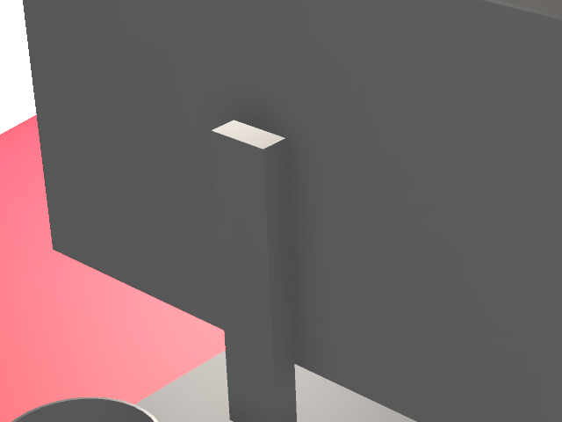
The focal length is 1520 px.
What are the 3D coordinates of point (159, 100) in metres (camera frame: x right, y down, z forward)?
(-0.100, -0.090, 1.241)

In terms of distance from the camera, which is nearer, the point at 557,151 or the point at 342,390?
the point at 557,151

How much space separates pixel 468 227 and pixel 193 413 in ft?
1.180

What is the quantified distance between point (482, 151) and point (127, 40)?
35.6 centimetres

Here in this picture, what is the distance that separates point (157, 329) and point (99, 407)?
16.9 centimetres

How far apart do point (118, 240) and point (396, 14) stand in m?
0.426

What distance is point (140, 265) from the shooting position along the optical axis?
1.345 m

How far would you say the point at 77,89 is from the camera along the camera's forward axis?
1.313 meters

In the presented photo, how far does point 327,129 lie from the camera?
1117mm

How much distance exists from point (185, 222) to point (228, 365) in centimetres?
12.5

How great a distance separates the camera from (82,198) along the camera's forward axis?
1.370m

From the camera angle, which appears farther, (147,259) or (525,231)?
(147,259)

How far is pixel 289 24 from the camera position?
1103 mm

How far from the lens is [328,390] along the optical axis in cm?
132.4

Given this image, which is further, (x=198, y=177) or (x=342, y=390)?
(x=342, y=390)

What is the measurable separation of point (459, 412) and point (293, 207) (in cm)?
20.1

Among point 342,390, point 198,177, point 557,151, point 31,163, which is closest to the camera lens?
point 557,151

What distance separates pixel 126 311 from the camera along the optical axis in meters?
1.476

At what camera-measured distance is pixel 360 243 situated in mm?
1137

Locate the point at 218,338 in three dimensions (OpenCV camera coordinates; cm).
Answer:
(-5.9, 12.0, 142.5)

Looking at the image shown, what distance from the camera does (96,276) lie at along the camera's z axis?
154.0cm

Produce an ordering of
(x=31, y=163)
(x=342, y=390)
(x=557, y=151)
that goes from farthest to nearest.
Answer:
(x=31, y=163)
(x=342, y=390)
(x=557, y=151)

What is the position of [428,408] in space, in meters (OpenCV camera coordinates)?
(0.112, 0.150, 1.152)
